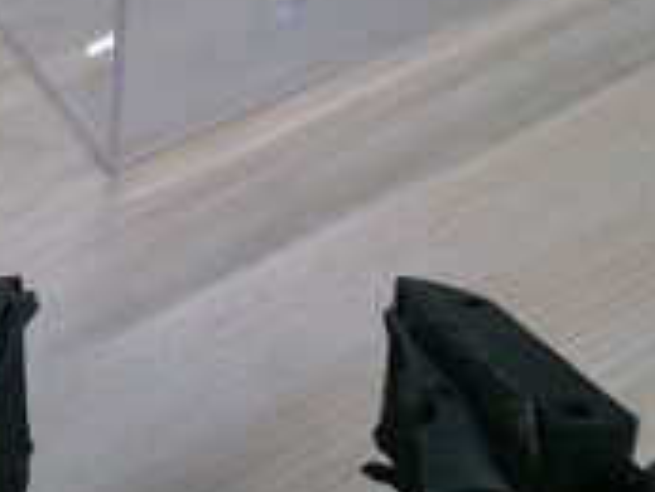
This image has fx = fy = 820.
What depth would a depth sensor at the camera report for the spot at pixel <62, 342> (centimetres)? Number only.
14.4
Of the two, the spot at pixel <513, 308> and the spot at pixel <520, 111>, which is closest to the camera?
spot at pixel <513, 308>
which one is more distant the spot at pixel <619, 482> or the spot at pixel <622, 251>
spot at pixel <622, 251>
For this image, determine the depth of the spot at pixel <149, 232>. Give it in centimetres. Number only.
16.3
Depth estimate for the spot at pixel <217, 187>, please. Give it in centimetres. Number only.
17.3
